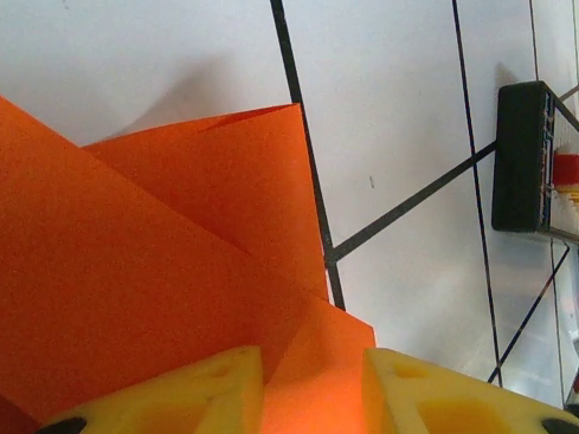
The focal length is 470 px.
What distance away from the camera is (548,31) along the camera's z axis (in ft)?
0.887

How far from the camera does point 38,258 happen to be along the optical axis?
6.7 cm

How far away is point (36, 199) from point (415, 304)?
12.5 cm

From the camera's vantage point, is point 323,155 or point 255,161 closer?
point 255,161

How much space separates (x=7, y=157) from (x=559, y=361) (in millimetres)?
340

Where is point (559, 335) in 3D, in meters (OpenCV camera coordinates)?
(0.176, 0.077, 0.301)

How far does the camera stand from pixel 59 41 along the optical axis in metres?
0.073

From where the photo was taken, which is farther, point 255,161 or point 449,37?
point 449,37

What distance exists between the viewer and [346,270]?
0.129m

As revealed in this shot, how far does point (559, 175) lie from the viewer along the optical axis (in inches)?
8.57

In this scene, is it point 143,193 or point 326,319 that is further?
point 326,319

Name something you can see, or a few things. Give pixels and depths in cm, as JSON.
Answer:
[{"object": "tray", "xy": [547, 167], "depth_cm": 20.6}, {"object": "paper plane", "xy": [103, 257], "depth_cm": 7.4}]

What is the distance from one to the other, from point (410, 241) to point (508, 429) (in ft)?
0.310

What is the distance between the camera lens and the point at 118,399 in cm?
7.2

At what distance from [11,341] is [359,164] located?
0.094 m

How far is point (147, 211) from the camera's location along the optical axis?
0.256 feet

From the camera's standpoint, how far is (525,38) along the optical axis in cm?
23.7

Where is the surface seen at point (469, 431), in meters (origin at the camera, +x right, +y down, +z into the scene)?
(0.028, 0.033, 0.073)
